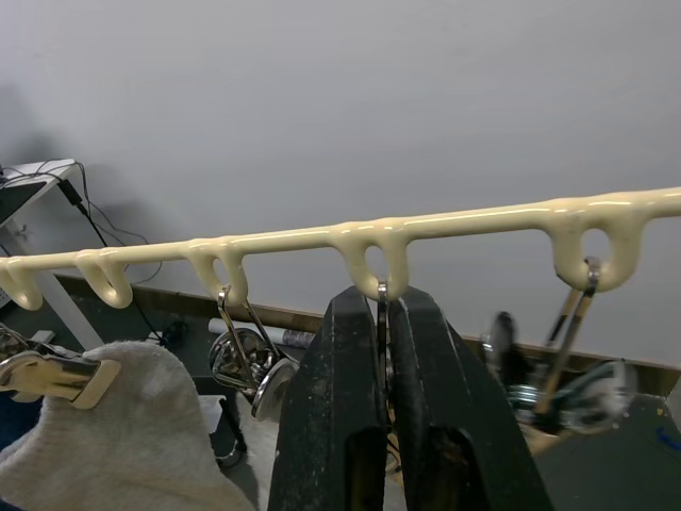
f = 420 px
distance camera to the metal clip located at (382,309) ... 9 centimeters
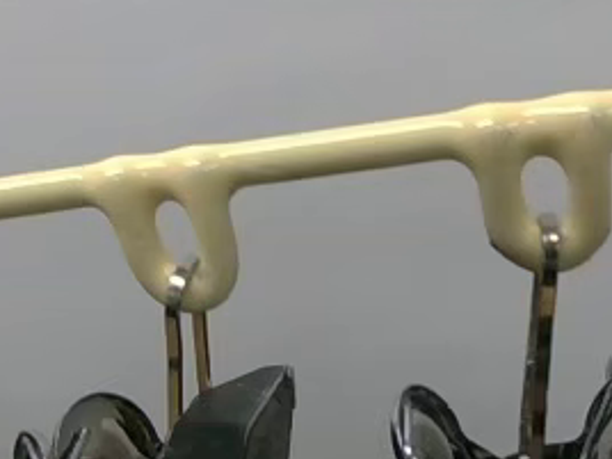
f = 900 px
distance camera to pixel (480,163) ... 11 centimeters
